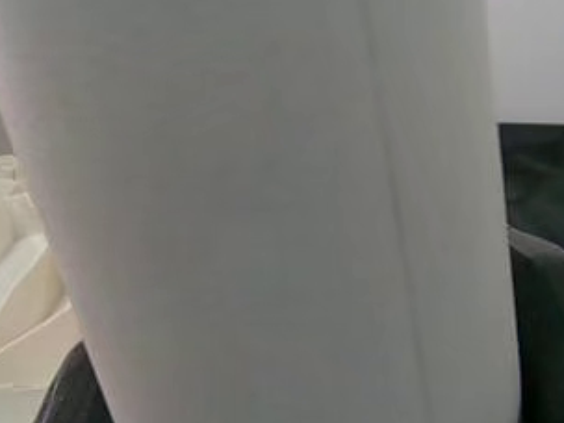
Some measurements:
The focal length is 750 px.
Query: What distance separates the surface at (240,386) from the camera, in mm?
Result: It's 54 millimeters away.
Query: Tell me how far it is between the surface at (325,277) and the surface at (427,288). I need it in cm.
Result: About 0.8 centimeters.
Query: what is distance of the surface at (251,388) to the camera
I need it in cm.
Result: Close to 5.3 centimeters.
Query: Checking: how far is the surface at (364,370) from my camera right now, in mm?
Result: Depth: 54 millimeters.
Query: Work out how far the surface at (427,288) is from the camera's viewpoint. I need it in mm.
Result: Close to 56 millimeters.
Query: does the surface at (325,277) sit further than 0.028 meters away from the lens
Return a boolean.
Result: true
